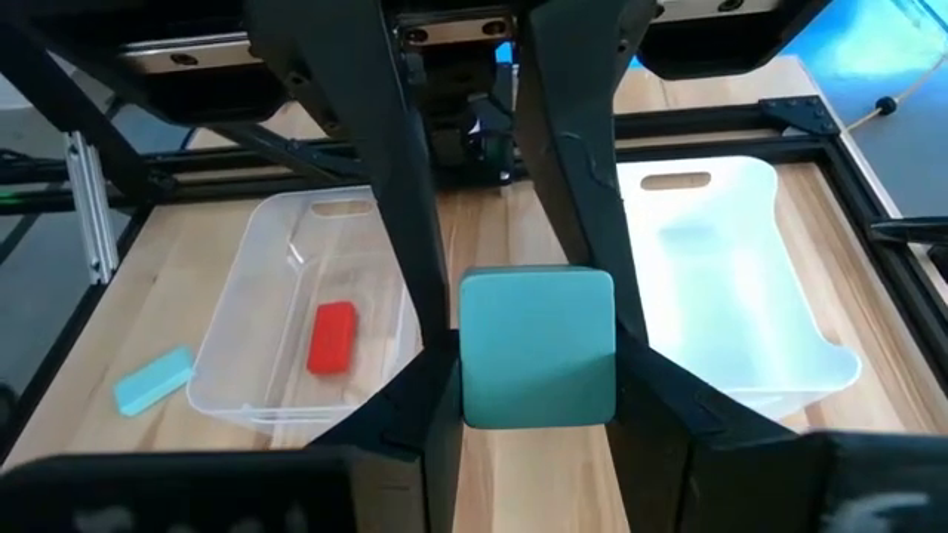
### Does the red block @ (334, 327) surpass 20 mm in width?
Yes

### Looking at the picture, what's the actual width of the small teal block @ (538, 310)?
To grasp the small teal block @ (538, 310), the gripper must open about 29 mm.

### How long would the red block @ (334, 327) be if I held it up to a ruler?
The length of the red block @ (334, 327) is about 63 mm.

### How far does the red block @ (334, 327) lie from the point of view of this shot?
From where the picture was taken, the red block @ (334, 327) is about 411 mm away.

